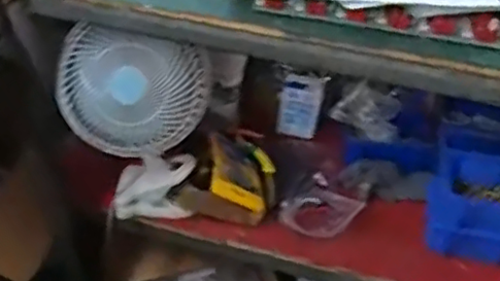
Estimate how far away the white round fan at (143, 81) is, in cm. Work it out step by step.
Opposite edges: (55, 89), (212, 90)
Real size ≈ 22.6 cm
Apparent size = √((212 - 55)² + (90 - 89)²) = 157 px
Focal length ≈ 660 px
Distance = focal length · real size / apparent size = 660 · 22.6 / 157 = 95.0 cm
